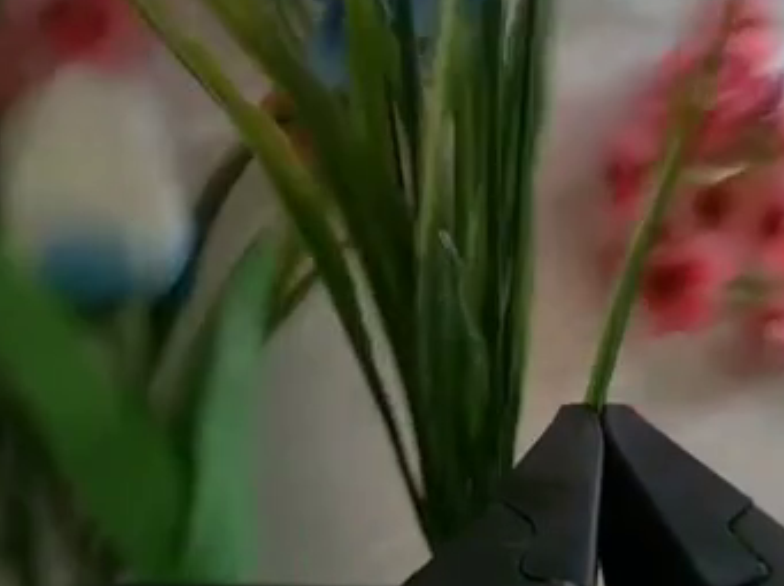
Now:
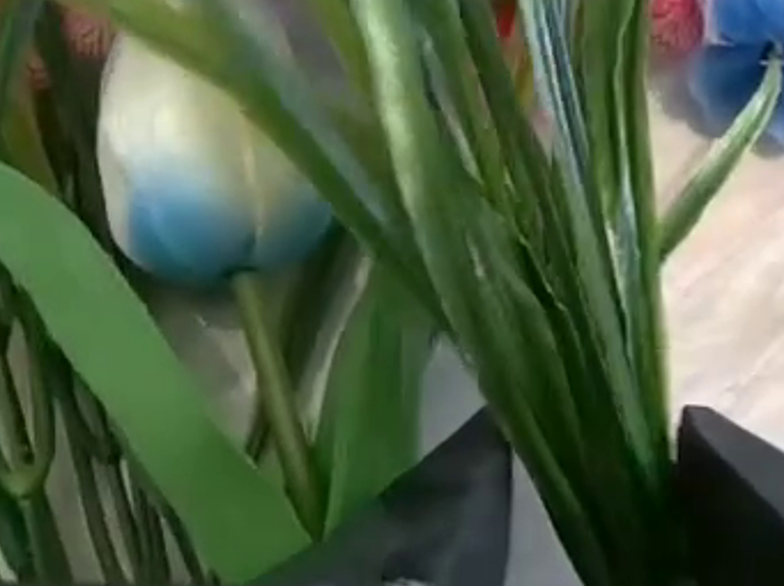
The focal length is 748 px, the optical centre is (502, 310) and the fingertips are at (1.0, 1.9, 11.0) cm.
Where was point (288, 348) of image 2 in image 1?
[150, 360]
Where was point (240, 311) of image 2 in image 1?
[115, 334]
